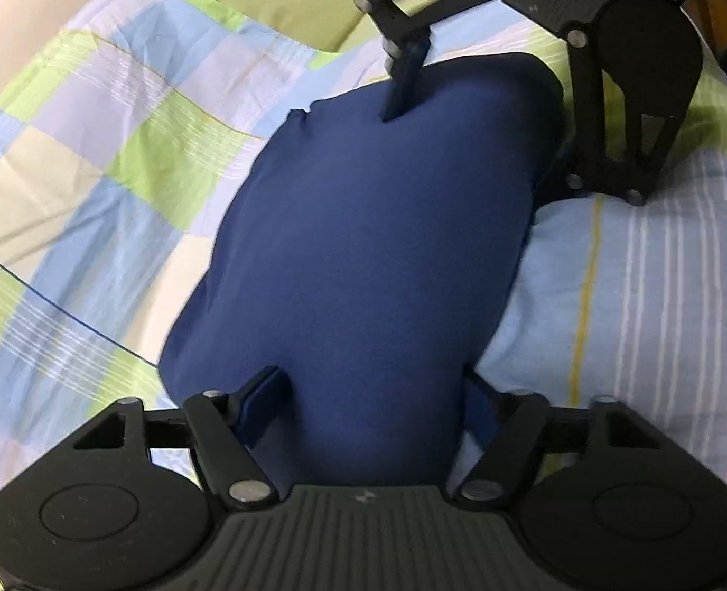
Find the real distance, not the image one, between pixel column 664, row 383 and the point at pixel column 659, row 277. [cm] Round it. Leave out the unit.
4
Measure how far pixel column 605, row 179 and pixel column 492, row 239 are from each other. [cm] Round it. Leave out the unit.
6
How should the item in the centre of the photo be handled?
It should be gripped gently and lifted slowly so that the fabric does not snag or tear.
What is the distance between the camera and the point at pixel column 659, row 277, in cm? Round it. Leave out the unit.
11
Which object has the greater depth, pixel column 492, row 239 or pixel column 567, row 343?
pixel column 492, row 239
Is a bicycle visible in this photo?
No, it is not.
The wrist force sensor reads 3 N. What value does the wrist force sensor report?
The wrist force sensor reports 3 N.
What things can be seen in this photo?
The photo shows a navy blue cloth item, a multicoloured checked fabric with striped areas, and black gripper parts.
